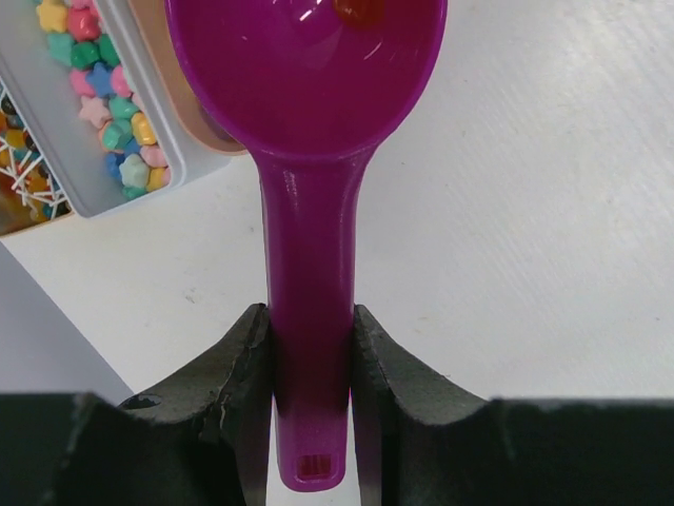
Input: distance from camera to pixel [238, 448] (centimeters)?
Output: Depth: 7.3 centimeters.
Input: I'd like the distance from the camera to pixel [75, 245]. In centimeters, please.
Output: Around 41.1 centimeters.
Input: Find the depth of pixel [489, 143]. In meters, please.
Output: 0.254 meters.
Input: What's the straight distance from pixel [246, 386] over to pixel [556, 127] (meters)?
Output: Looks like 0.221 meters.
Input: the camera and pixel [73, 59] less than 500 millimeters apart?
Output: Yes
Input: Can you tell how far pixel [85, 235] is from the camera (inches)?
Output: I'd say 15.8 inches.
